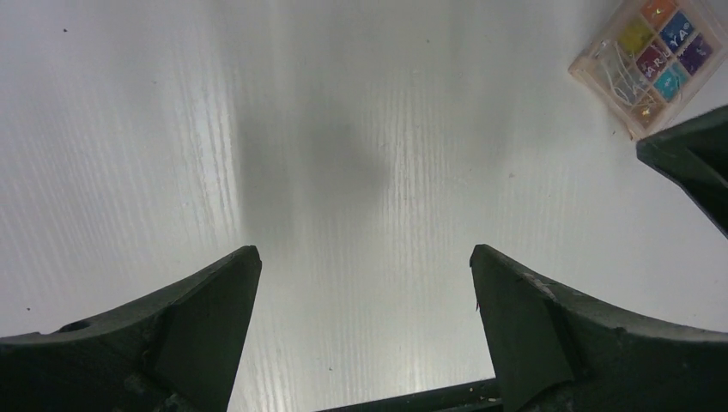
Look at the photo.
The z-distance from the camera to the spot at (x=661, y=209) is 0.249 meters.
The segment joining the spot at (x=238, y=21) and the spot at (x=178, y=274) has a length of 0.134 meters.
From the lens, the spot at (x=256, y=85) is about 0.180 meters away.
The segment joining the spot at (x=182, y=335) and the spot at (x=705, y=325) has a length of 0.378 meters.
